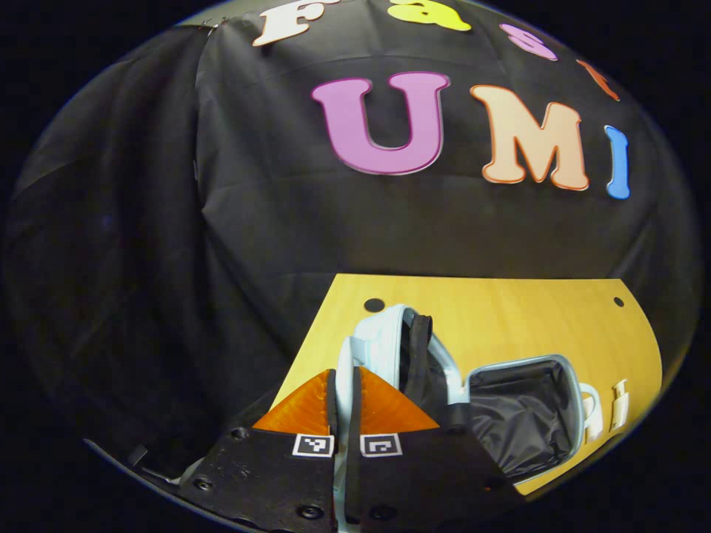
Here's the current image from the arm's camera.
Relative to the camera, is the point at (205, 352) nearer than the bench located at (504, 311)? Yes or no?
no
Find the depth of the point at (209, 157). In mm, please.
approximately 539mm
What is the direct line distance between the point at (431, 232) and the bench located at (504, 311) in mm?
approximately 305mm
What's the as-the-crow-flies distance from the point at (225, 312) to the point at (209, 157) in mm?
approximately 561mm
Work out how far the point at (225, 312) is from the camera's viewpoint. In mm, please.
approximately 671mm
